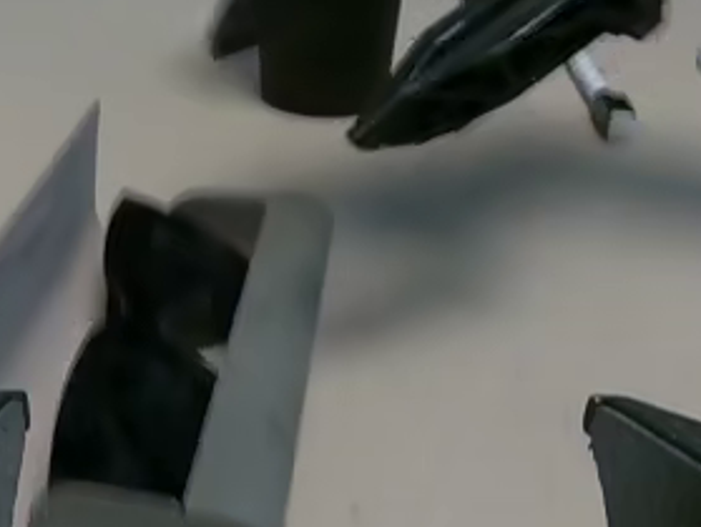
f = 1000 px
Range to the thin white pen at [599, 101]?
0.455 m
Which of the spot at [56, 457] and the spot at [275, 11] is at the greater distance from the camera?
the spot at [275, 11]
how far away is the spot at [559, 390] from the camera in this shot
0.288 m
